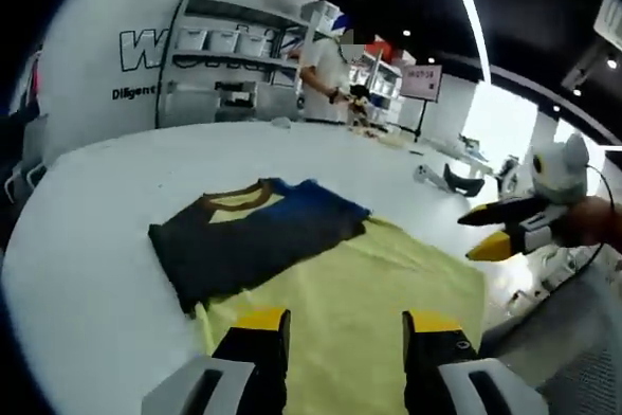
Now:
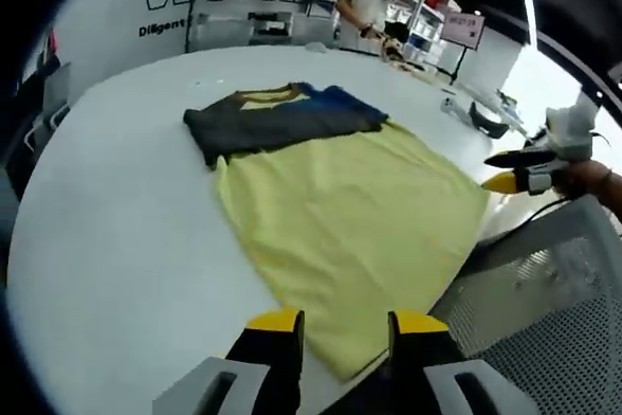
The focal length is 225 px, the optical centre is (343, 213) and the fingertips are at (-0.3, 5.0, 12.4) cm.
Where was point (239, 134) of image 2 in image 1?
[214, 268]
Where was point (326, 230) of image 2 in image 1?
[332, 382]
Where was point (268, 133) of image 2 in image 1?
[246, 262]
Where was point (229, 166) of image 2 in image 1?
[209, 316]
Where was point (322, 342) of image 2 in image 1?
out of view
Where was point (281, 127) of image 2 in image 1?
[259, 249]
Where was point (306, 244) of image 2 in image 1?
[313, 401]
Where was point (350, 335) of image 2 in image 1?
out of view
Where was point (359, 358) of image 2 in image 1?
out of view
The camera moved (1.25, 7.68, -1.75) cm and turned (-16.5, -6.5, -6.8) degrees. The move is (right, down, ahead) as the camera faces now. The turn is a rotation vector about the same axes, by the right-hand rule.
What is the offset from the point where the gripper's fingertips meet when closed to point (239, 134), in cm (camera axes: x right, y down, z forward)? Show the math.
Same point in image 1: (214, 268)
Lens distortion: too large to triangulate
Depth by eye: about 25.0 cm
Right of the camera: about -13.1 cm
Down from the camera: about -9.9 cm
Offset = (right, down, depth) - fingertips = (-13.1, -9.9, 25.0) - (-0.3, 5.0, 12.4) = (-12.8, -14.9, 12.6) cm
Is that point where the fingertips would close? no
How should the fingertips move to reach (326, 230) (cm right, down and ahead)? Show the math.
Same point in image 1: (332, 382)
Lens distortion: too large to triangulate
Depth by eye: about 20.0 cm
Right of the camera = (x - centre x) * depth / focal length = (326 - 343) * 20.0 / 225 = -1.5 cm
Down from the camera = (y - centre y) * depth / focal length = (230 - 213) * 20.0 / 225 = 1.5 cm
Offset = (right, down, depth) - fingertips = (-1.5, 1.5, 20.0) - (-0.3, 5.0, 12.4) = (-1.2, -3.5, 7.6) cm
Is that point where the fingertips would close? no
